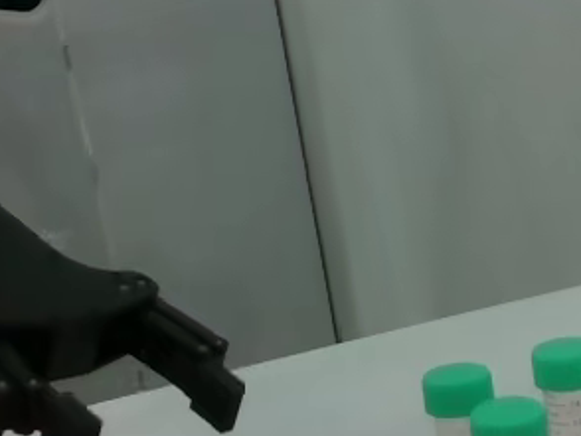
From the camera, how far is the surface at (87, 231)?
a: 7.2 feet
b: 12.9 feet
a
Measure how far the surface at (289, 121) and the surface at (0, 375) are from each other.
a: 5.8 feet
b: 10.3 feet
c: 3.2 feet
a
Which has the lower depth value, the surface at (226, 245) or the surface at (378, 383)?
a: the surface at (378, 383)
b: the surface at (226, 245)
a
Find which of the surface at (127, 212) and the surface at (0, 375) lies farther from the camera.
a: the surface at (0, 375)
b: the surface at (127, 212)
b
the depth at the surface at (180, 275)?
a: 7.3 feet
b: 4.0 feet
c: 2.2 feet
a
